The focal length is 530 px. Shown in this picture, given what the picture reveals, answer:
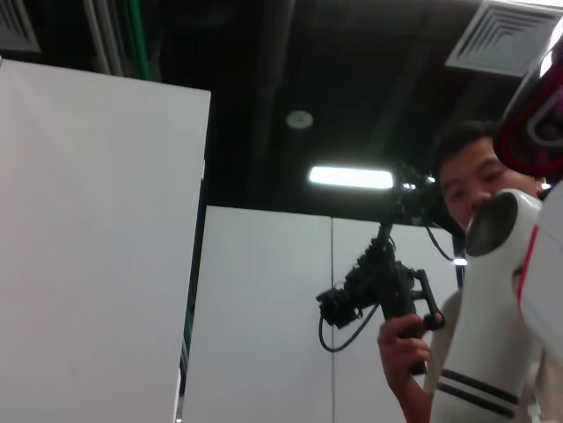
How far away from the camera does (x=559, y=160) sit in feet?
1.073

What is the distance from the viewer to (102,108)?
1.016 m

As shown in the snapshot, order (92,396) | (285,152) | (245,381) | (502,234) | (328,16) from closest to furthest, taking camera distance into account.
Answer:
(502,234)
(92,396)
(245,381)
(328,16)
(285,152)

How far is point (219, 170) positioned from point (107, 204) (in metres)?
2.714

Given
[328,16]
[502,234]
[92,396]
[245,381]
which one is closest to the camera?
[502,234]

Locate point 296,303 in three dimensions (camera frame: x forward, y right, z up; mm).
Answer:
(1343, 54, -225)

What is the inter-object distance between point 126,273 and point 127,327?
0.294 ft

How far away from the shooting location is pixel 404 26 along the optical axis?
268.4cm

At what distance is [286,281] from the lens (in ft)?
4.497

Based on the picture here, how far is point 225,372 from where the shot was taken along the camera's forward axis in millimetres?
1230

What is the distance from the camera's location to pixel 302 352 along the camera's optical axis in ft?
4.203

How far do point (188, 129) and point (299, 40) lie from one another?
1.961m

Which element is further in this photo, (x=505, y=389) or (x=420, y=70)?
(x=420, y=70)

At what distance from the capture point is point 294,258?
140.7cm

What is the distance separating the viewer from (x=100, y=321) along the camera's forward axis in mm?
850

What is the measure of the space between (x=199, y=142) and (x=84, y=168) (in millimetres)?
211

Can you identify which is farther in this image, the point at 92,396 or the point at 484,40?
the point at 484,40

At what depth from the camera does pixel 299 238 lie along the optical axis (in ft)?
4.730

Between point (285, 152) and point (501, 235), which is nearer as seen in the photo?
point (501, 235)

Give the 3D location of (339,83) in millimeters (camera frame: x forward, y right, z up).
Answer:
(3075, 364, 747)

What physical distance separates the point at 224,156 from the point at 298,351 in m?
2.388

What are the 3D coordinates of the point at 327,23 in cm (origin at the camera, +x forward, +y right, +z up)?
(271.5, 26.2, 95.9)

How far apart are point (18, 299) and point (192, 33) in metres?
2.238
